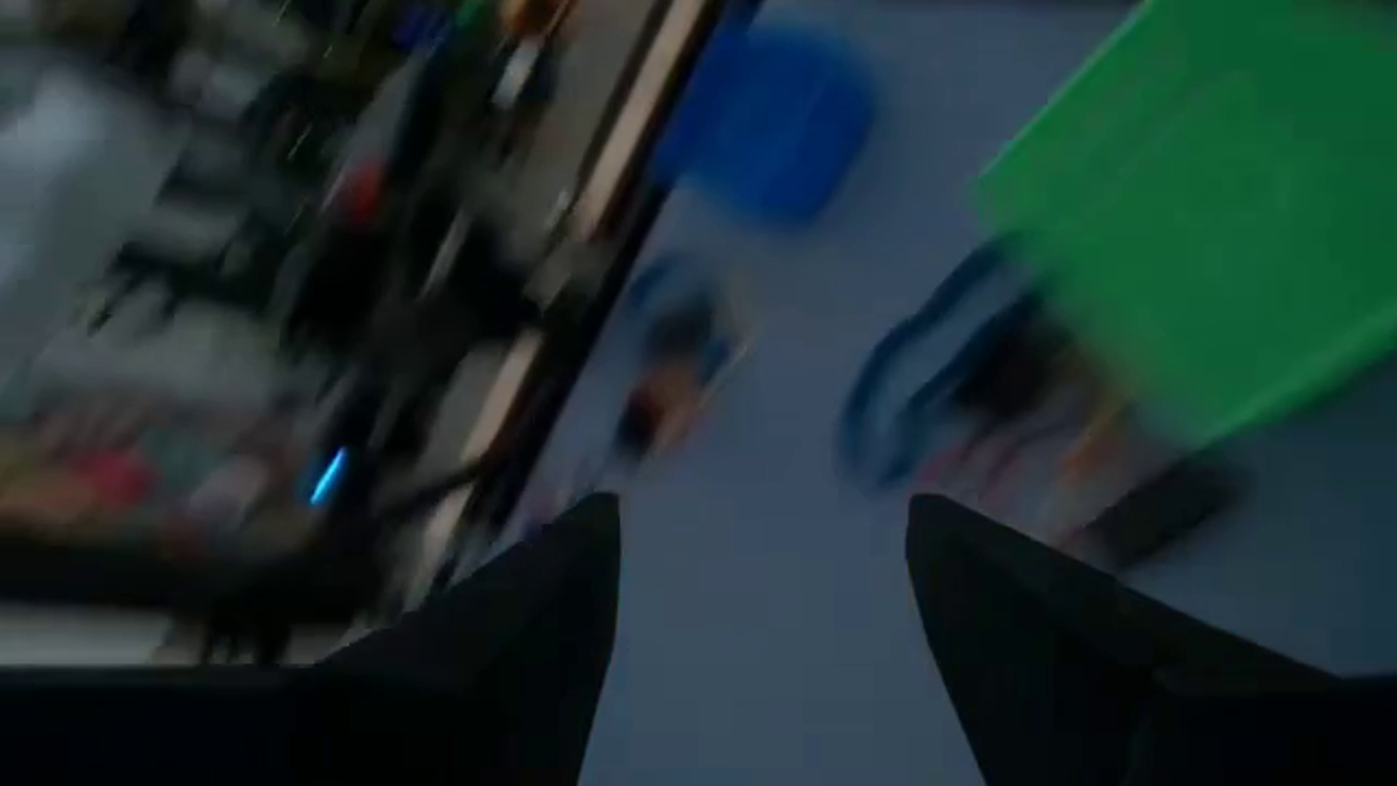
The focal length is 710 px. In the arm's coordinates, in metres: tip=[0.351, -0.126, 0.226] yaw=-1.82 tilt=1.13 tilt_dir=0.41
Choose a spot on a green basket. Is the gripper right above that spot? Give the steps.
Green basket: at (1190, 184)
Spot straight below the gripper: (1278, 632)
Gap right in the picture ≈ 0.021 m (as if seen from straight overhead; perspective puts the point's pixel left of the landing spot)
Gap up in the picture ≈ 0.174 m
Picture right, in the arm's axes = (cos(yaw), sin(yaw)) = (cos(-1.82), sin(-1.82)) = (-0.247, -0.969)
Picture up, in the arm's axes = (-sin(yaw), cos(yaw)) = (0.969, -0.247)
Move = gap right × picture right + gap up × picture up = 0.021 × (-0.247, -0.969) + 0.174 × (0.969, -0.247) = (0.163, -0.063) m
Goal = tip + move = (0.351, -0.126) + (0.163, -0.063) = (0.514, -0.189) m
Length of the move = √(0.163² + (-0.063)²) = 0.175 m
Lined up (within 0.02 m)? 0.175 ≥ 0.02, so no
